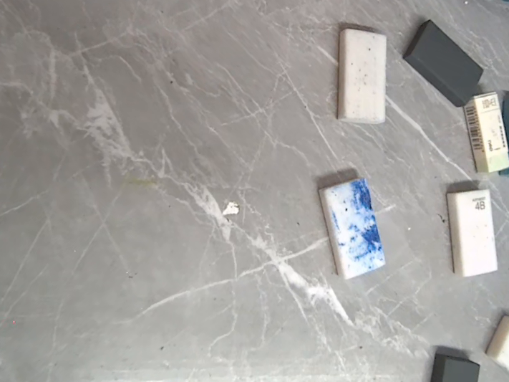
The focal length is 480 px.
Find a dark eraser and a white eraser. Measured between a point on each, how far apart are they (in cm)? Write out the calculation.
Dark eraser: at (438, 59), depth ≈ 27.0 cm
White eraser: at (361, 44), depth ≈ 25.3 cm
Gap across the image ≈ 4.5 cm
Depth gap = 27.0 - 25.3 = 1.7 cm
Distance = sqrt(gap across the image^2 + depth gap^2) = sqrt(4.5^2 + 1.7^2) = 4.8 cm
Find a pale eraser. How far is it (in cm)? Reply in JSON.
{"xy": [472, 208], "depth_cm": 27.2}
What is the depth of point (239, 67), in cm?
23.8
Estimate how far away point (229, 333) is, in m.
0.23
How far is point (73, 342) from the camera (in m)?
0.20
